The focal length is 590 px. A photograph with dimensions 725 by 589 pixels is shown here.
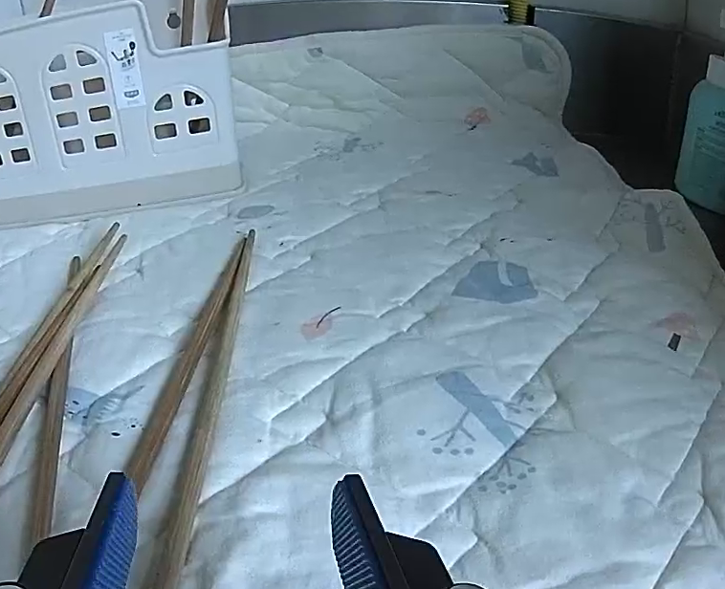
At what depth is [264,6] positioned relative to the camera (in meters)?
0.473

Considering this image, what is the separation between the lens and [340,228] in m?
0.349

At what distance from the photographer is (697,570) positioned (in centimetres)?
16.3

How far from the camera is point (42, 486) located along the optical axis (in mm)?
182

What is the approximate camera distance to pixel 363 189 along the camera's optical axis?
1.303ft

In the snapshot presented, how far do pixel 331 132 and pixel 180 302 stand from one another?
0.852 feet

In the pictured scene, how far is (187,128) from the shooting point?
36.0cm

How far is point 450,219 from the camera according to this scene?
360mm

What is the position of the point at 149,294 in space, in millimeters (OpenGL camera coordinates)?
(-109, 0, -290)

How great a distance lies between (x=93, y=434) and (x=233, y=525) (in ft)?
0.242

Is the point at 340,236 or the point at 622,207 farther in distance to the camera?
the point at 622,207

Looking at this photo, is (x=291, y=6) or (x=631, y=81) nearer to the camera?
(x=291, y=6)

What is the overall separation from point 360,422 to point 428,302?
8.5 cm

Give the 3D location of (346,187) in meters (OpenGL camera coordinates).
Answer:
(-0.009, 0.073, -0.401)

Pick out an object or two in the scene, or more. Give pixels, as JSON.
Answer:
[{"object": "teal bottle", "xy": [718, 134]}]

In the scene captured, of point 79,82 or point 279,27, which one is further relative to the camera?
point 279,27

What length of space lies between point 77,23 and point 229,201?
15.4 centimetres

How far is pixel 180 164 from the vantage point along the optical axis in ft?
1.215
